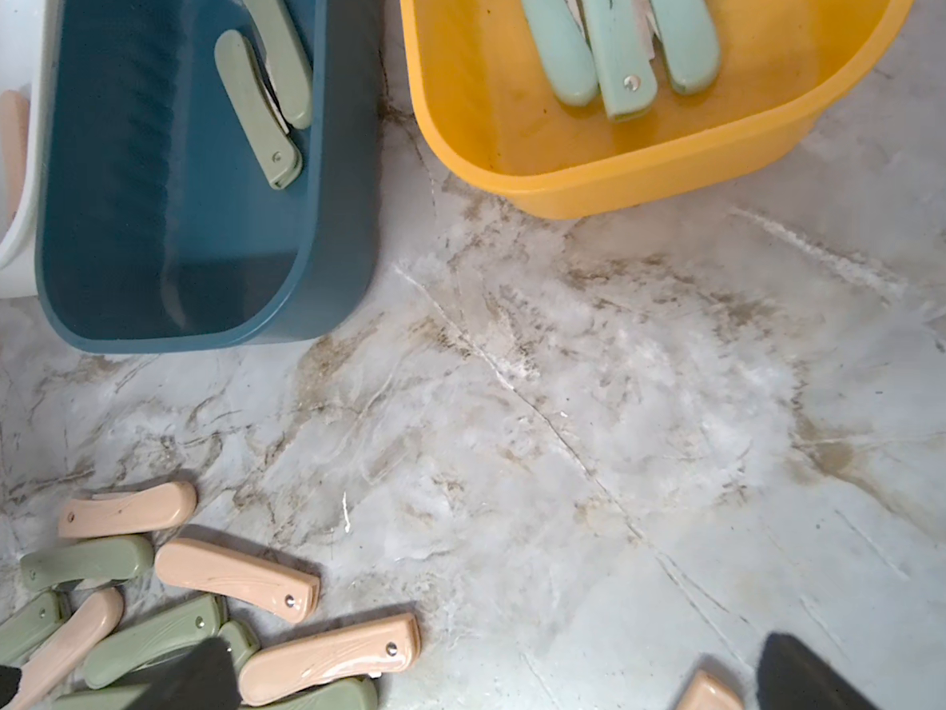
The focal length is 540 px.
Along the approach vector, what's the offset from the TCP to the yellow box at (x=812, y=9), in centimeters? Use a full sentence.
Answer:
The remaining forward travel before the fingers are even with the yellow box at (x=812, y=9) is 19.1 centimetres.
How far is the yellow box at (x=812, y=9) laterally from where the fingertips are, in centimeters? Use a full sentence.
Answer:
The sideways correction needed to align the end effector with the yellow box at (x=812, y=9) is 12.4 centimetres to the right.
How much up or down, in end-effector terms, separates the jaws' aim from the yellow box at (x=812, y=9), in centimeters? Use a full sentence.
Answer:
In the gripper frame, the vertical correction needed to align with the yellow box at (x=812, y=9) is 10.8 centimetres up.
